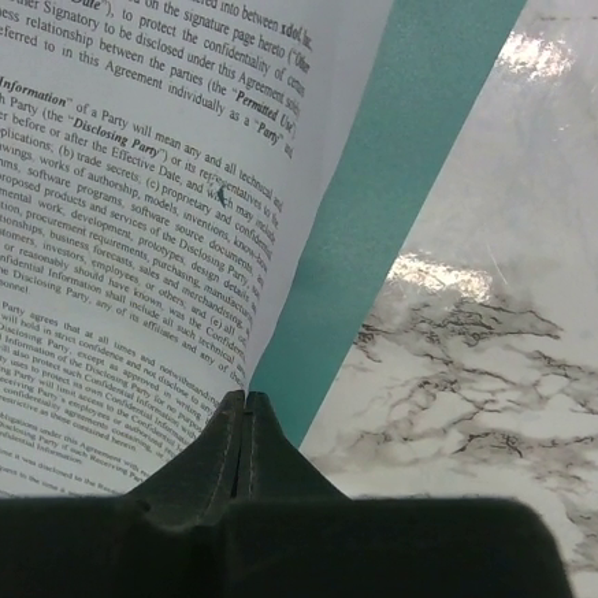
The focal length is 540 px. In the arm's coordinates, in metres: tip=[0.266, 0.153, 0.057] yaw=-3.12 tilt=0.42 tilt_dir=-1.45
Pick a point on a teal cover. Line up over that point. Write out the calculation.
Teal cover: pixel (439, 47)
Spot straight below the gripper: (254, 351)
Error right in the picture ≈ 0.052 m
Error up in the picture ≈ 0.088 m
Picture right, in the arm's axes = (cos(yaw), sin(yaw)) = (cos(-3.12), sin(-3.12)) = (-1.000, -0.022)
Picture up, in the arm's axes = (-sin(yaw), cos(yaw)) = (0.022, -1.000)
Move = error right * picture right + error up * picture up = 0.052 * (-1.000, -0.022) + 0.088 * (0.022, -1.000) = (-0.050, -0.089) m
Goal = tip + move = (0.266, 0.153) + (-0.050, -0.089) = (0.216, 0.064) m
Length of the move = sqrt((-0.050)^2 + (-0.089)^2) = 0.102 m
Lined up already (within 0.02 m)? 0.102 >= 0.02, so no
